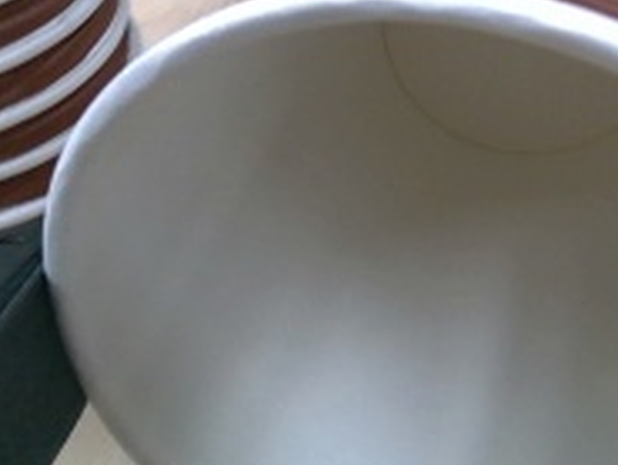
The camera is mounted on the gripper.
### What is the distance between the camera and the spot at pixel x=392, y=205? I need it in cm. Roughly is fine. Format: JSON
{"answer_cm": 13}

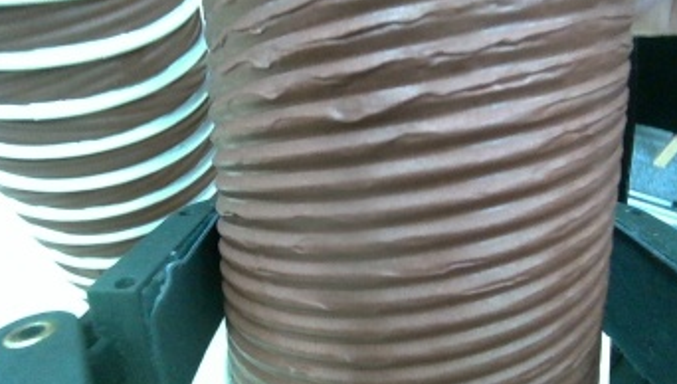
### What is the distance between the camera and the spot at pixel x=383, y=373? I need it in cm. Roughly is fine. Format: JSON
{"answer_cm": 6}

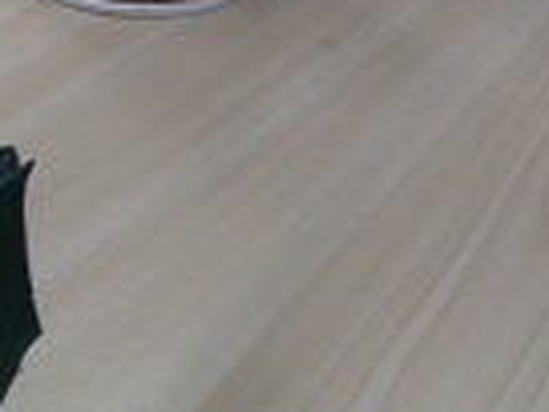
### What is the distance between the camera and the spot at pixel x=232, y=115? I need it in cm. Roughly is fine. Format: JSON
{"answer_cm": 22}

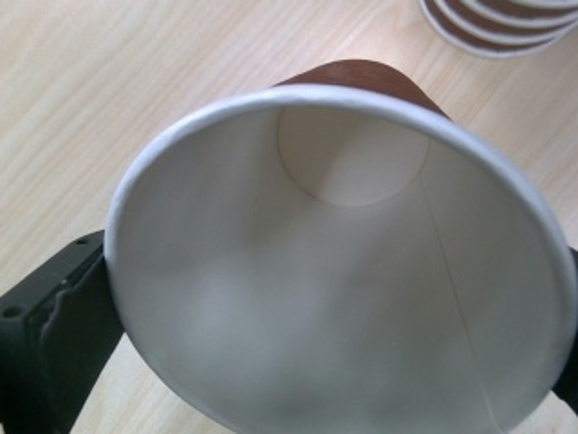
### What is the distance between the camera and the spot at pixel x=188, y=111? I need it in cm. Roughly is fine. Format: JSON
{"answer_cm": 20}

